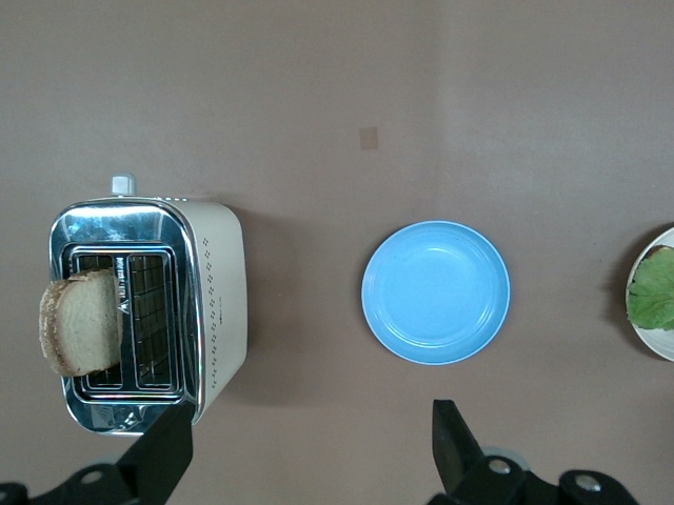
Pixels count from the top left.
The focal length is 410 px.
The estimated depth of the spot at (549, 469) from the camera is 59.2 cm.
The depth of the spot at (236, 86) is 55.1 cm.
From the lens, the spot at (135, 42) is about 55.0 cm away.
Measured from the camera, the spot at (156, 204) is 39.5 cm away.
Seen from the camera, the spot at (288, 448) lies at a depth of 60.8 cm.
The camera is separated from the spot at (261, 100) by 55.2 cm.
The depth of the spot at (189, 51) is 54.8 cm.
